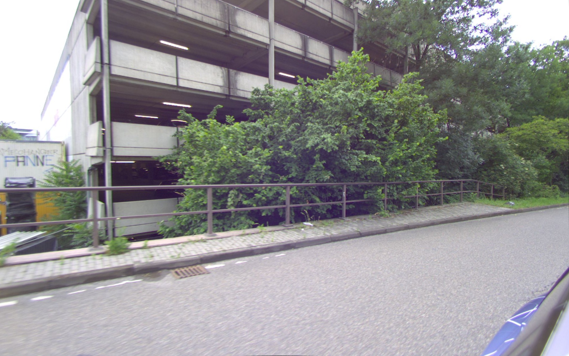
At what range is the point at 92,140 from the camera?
11.0m

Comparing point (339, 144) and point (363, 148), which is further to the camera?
point (363, 148)

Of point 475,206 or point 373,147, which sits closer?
point 373,147

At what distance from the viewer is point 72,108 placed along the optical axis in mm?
16318

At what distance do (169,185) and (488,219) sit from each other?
10.2 metres

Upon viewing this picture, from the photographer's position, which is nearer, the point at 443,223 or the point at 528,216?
the point at 443,223

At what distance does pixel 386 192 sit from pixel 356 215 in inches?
61.3

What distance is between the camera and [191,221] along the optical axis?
855 cm

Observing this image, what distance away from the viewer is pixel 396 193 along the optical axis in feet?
33.2

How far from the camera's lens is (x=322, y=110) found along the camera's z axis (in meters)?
9.08

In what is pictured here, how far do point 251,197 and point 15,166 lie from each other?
55.7 ft

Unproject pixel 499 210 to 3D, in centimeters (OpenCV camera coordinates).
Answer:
(837, 120, 1158)

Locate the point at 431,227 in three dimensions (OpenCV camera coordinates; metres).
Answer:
(4.17, 1.36, 8.43)

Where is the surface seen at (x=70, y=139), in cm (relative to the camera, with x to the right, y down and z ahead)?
(-1276, -218, 1741)

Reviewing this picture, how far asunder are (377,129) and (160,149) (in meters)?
8.41

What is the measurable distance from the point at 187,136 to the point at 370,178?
5685 millimetres

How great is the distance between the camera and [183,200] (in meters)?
7.40

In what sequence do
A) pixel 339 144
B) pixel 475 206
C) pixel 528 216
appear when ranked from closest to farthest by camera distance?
pixel 339 144
pixel 528 216
pixel 475 206

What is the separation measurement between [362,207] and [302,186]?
2.69 metres

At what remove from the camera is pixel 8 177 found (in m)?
14.7

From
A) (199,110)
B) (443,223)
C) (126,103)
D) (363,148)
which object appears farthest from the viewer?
(199,110)

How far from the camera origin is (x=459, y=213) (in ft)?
33.9

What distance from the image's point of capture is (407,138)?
9981mm
